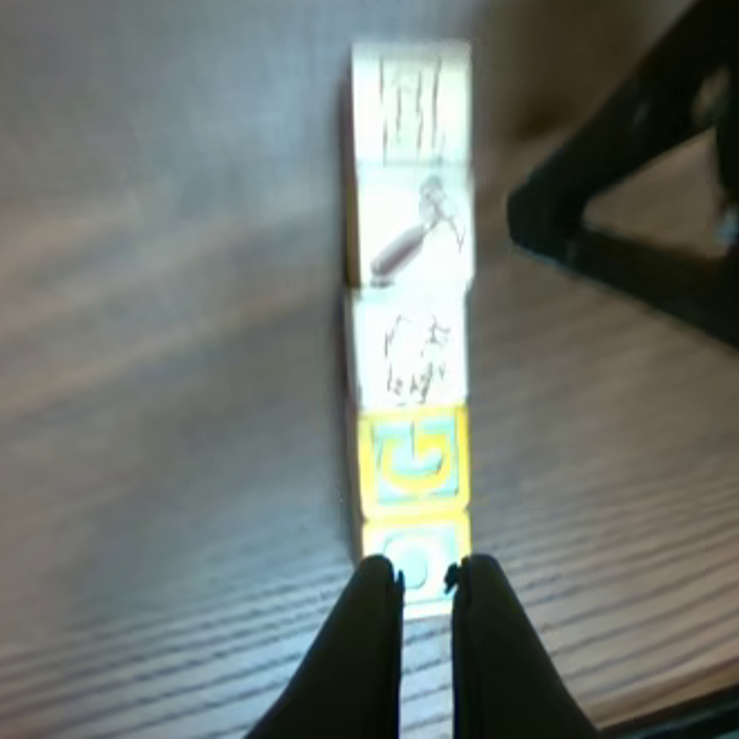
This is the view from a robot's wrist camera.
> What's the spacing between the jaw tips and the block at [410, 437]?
9.4 cm.
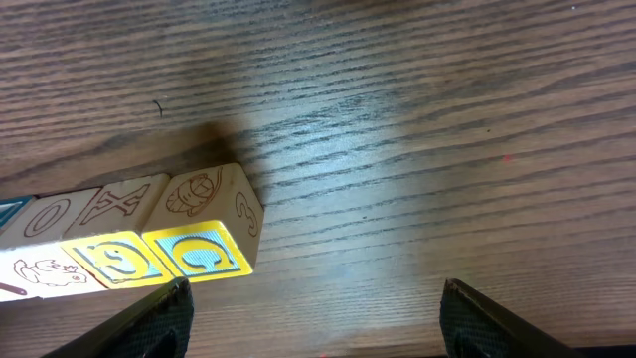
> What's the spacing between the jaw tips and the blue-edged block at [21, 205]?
12.9 cm.
